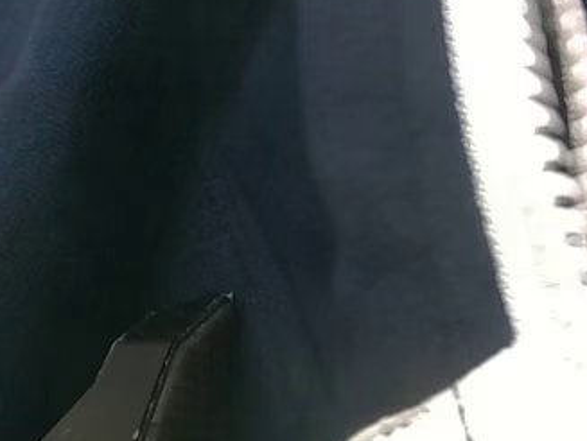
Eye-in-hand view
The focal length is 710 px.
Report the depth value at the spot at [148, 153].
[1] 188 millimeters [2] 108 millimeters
2
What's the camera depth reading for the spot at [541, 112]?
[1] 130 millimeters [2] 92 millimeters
2
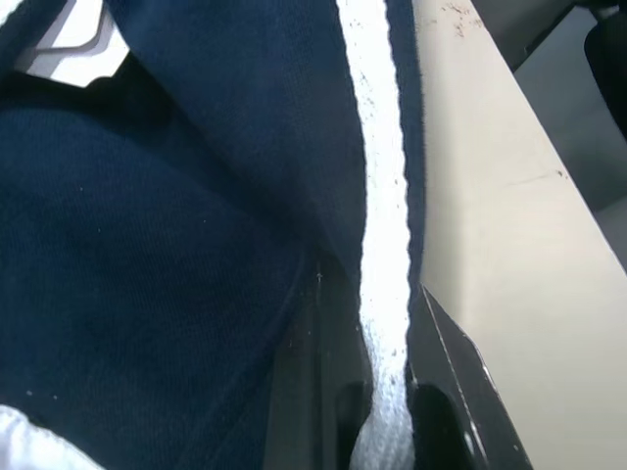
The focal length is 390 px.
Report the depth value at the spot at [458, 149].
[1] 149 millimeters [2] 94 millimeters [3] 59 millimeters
1
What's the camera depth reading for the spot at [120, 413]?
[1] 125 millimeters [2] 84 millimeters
2
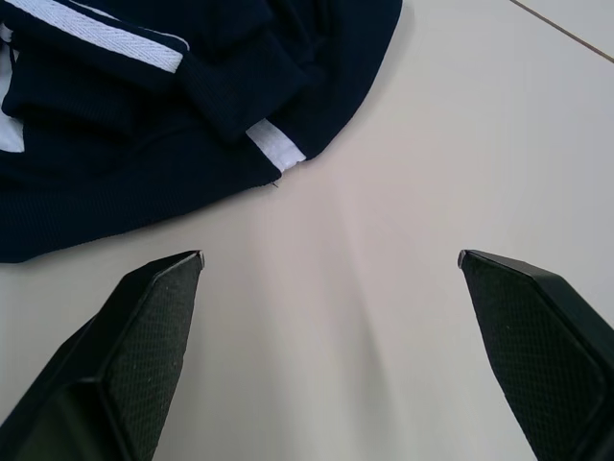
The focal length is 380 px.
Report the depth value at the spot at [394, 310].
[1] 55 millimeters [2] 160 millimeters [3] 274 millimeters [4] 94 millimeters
2
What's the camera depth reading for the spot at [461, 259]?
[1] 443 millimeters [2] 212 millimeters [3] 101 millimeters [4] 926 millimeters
3
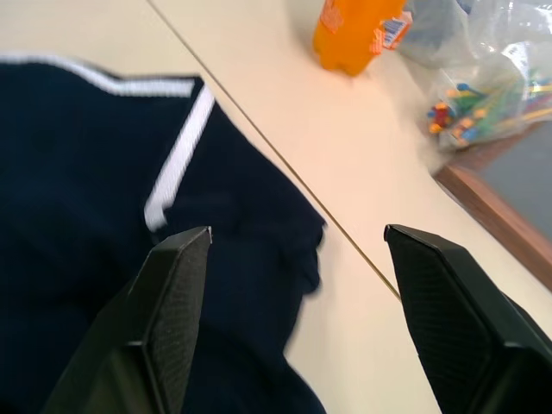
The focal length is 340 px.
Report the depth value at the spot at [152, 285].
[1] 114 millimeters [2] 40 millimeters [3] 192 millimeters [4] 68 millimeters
4
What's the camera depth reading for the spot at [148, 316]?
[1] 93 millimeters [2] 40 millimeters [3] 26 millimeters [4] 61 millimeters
4
